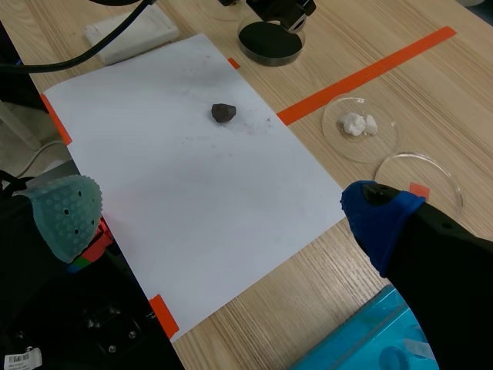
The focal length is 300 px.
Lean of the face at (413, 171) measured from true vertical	90°
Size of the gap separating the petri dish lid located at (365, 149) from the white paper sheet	3 centimetres
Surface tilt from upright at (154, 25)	88°
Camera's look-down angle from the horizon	65°
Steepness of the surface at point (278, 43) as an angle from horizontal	3°
